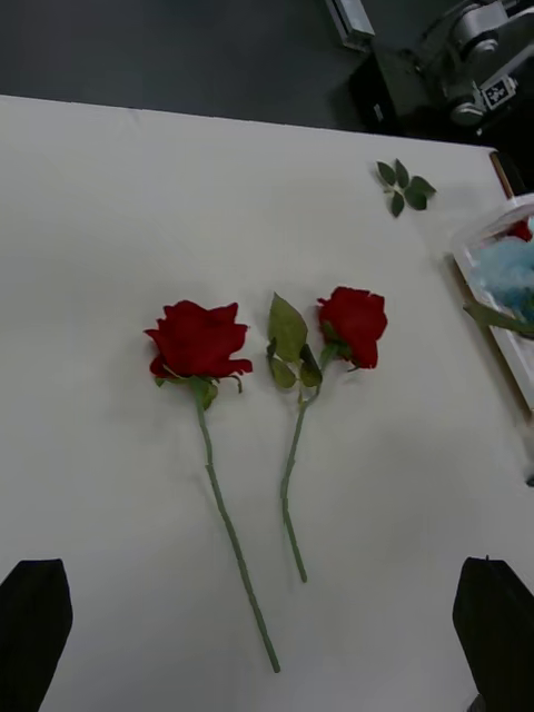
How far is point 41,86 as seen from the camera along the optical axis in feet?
4.189

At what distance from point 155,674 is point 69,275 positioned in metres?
0.323

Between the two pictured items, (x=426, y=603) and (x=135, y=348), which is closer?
(x=135, y=348)

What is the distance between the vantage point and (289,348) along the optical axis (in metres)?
0.465

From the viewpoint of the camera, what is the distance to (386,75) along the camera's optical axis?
2020 mm

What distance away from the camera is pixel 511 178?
93.0 centimetres

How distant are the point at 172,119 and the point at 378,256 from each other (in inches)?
12.60

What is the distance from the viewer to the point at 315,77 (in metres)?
2.027

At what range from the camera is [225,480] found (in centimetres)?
39.5

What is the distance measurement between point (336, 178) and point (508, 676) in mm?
624

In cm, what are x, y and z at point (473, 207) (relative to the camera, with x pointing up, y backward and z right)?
(28.4, -82.4, 39.7)

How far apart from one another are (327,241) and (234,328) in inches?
10.16

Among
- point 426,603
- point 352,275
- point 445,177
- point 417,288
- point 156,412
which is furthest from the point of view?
point 445,177

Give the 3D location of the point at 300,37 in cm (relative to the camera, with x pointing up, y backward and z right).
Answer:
(152.6, -206.1, 17.4)

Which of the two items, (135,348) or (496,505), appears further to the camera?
(496,505)

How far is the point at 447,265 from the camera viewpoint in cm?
71.1

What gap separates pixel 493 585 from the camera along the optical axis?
3.63 inches

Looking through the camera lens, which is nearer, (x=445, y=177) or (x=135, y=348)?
(x=135, y=348)

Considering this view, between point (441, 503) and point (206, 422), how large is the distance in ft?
1.070

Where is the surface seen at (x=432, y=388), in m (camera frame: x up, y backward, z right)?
(-0.044, -0.594, 0.228)

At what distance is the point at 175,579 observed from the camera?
1.138 ft

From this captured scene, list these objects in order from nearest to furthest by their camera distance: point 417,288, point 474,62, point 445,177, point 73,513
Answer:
point 73,513, point 417,288, point 445,177, point 474,62

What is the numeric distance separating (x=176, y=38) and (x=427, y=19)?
7.276ft
